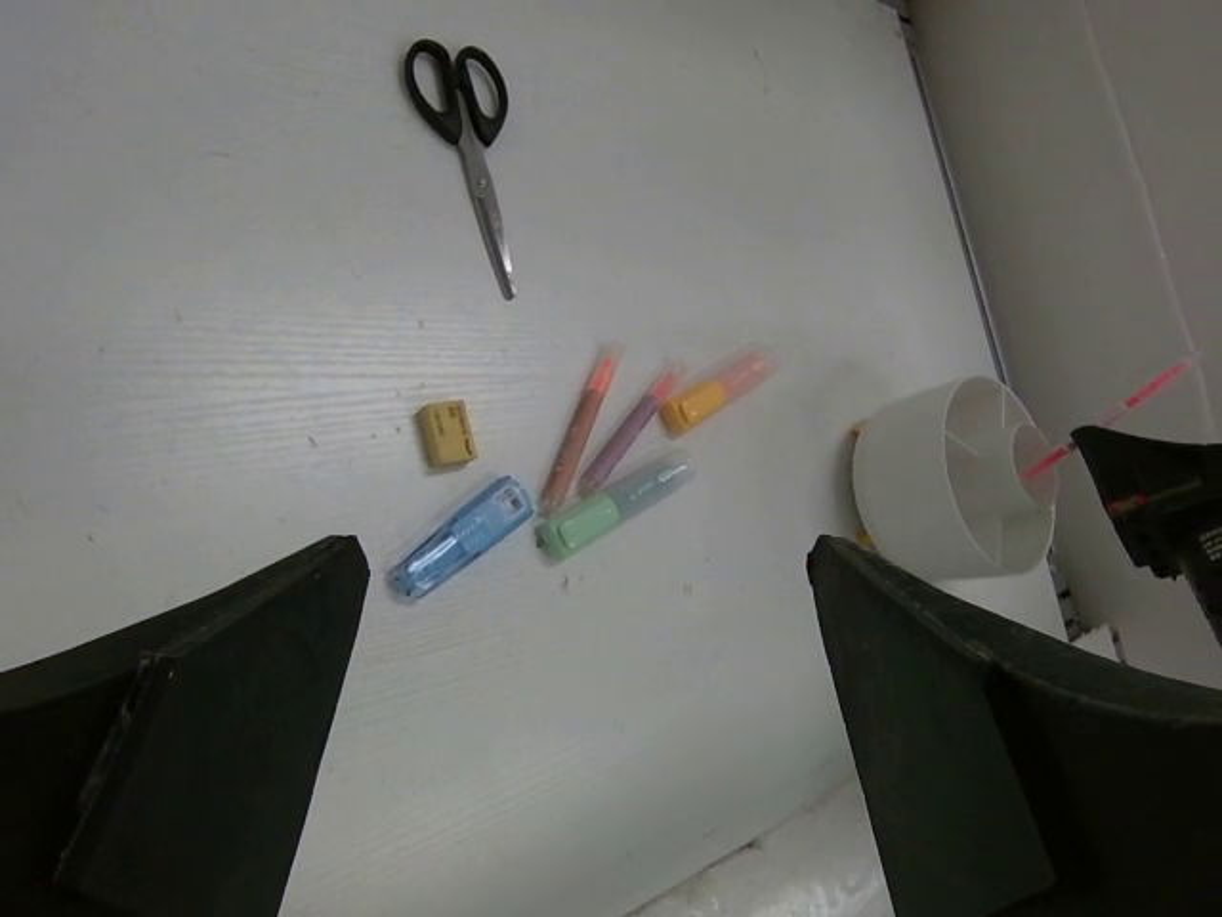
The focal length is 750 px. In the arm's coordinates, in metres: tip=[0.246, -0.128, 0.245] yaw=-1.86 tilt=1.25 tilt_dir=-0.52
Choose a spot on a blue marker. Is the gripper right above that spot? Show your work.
Blue marker: pixel (503, 505)
Where the gripper would land: (312, 629)
Error right in the picture ~ 0.087 m
Error up in the picture ~ 0.066 m
Picture right, in the arm's axes = (cos(yaw), sin(yaw)) = (cos(-1.86), sin(-1.86)) = (-0.285, -0.958)
Picture up, in the arm's axes = (-sin(yaw), cos(yaw)) = (0.958, -0.285)
Move = error right * picture right + error up * picture up = 0.087 * (-0.285, -0.958) + 0.066 * (0.958, -0.285) = (0.038, -0.102) m
New position = tip + move = (0.246, -0.128) + (0.038, -0.102) = (0.284, -0.230) m
Distance to move = sqrt(0.038**2 + (-0.102)**2) = 0.109 m
Lined up (within 0.02 m)? 0.109 >= 0.02, so no
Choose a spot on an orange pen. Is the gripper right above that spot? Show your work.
Orange pen: pixel (562, 476)
Where the gripper would land: (312, 629)
Error right in the picture ~ 0.126 m
Error up in the picture ~ 0.090 m
Picture right, in the arm's axes = (cos(yaw), sin(yaw)) = (cos(-1.86), sin(-1.86)) = (-0.285, -0.958)
Picture up, in the arm's axes = (-sin(yaw), cos(yaw)) = (0.958, -0.285)
Move = error right * picture right + error up * picture up = 0.126 * (-0.285, -0.958) + 0.090 * (0.958, -0.285) = (0.050, -0.146) m
New position = tip + move = (0.246, -0.128) + (0.050, -0.146) = (0.296, -0.274) m
Distance to move = sqrt(0.050**2 + (-0.146)**2) = 0.154 m
Lined up (within 0.02 m)? 0.154 >= 0.02, so no
